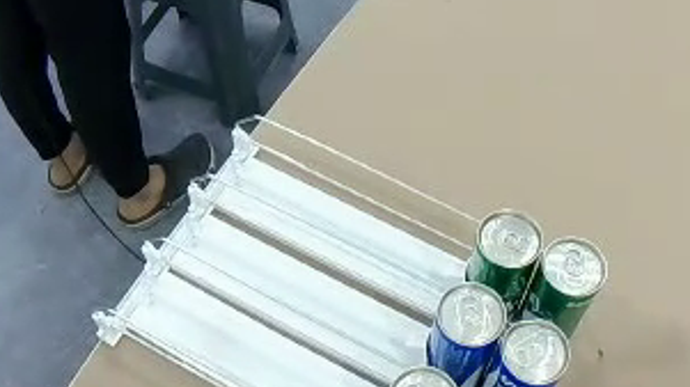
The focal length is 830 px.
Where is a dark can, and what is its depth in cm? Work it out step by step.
Location: (471, 326)
Edge pixels: (434, 323), (495, 345)
Span in the image = sqrt((495 - 434)^2 + (345 - 323)^2) = 65 px
Physical span: about 4.7 cm
Distance from the camera = focal length * physical span / span in the image = 830 * 4.7 / 65 = 60.0 cm
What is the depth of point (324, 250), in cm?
76.5
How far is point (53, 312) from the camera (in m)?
1.624
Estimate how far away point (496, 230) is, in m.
0.640
